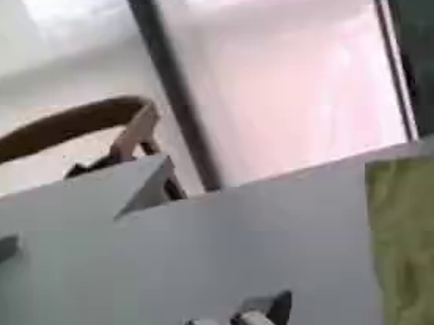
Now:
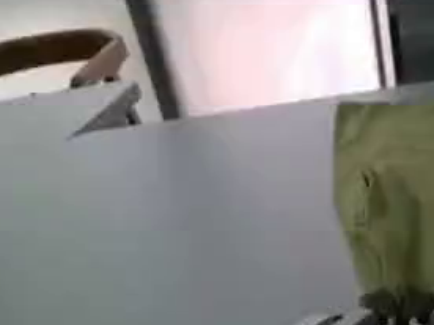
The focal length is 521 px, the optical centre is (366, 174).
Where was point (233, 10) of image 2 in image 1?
[255, 61]
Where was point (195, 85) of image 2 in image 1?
[226, 136]
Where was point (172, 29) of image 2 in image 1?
[199, 86]
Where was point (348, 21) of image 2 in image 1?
[366, 59]
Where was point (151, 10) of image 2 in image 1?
[179, 70]
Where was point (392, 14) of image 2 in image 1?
[404, 56]
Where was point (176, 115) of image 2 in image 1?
[211, 166]
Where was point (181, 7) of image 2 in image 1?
[206, 64]
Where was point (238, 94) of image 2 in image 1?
[267, 141]
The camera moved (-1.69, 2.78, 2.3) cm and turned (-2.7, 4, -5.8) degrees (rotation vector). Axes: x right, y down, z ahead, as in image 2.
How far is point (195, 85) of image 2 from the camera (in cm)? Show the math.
Match in image 1: (226, 136)
Lens distortion: small
Without the rotation = (226, 136) rotated by (2.7, -4, 5.8) degrees = (191, 94)
Parallax in y = 94 - 85 = 9 px, too small to triangulate
Depth by eye: about 169.1 cm
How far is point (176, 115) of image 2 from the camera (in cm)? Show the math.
Match in image 1: (211, 166)
Lens distortion: small
Without the rotation = (211, 166) rotated by (2.7, -4, 5.8) degrees = (173, 123)
Parallax in y = 123 - 115 = 8 px, too small to triangulate
Depth by eye: about 173.8 cm
